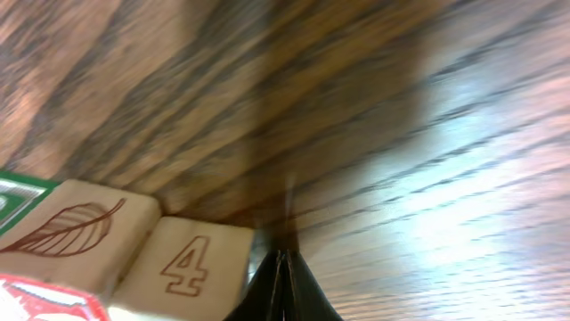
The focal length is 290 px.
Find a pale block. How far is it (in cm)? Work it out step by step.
Position in the image: (183, 283)
Edge pixels: (133, 266), (242, 284)
Span in pixels = sqrt((242 - 133)**2 + (284 - 266)**2) = 110 px
Actual span ~ 3.0 cm
Distance = focal length * actual span / span in pixels = 290 * 3.0 / 110 = 7.9 cm
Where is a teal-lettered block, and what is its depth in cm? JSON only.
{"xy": [24, 190], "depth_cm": 8.7}
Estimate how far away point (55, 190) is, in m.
0.085
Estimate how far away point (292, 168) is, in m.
0.074
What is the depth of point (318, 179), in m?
0.075
